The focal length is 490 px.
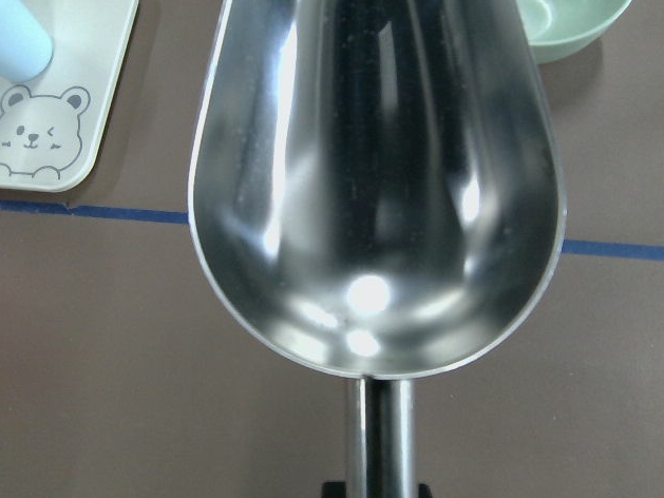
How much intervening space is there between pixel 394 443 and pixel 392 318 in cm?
4.6

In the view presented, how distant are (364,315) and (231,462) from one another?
238 millimetres

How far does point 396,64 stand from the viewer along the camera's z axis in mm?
161

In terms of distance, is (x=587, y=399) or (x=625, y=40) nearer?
(x=587, y=399)

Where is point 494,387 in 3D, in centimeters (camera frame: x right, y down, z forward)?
(10.8, 9.2, 32.4)

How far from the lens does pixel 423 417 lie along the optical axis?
32.7 cm

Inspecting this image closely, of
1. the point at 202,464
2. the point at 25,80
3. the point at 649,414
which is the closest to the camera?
the point at 649,414

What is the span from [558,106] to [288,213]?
29.6 cm

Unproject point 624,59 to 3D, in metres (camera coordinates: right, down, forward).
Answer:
(0.223, -0.145, 0.369)

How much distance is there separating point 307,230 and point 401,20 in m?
0.07

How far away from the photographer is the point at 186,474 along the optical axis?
0.34 meters

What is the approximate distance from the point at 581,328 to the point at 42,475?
39.5 centimetres

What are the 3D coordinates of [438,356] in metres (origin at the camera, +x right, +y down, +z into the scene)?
(0.031, 0.031, 0.141)

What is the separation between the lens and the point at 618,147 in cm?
35.3

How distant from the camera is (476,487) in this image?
1.018 feet

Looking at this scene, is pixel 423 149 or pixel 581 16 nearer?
pixel 423 149

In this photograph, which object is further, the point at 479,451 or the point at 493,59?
the point at 479,451

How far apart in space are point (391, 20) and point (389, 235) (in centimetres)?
7.0

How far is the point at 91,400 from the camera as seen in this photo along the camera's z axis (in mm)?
365

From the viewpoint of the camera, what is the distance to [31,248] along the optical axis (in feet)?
1.33

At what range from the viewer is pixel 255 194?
0.508ft

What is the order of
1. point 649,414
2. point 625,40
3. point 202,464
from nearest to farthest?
1. point 649,414
2. point 202,464
3. point 625,40

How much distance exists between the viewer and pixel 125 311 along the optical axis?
37.9cm
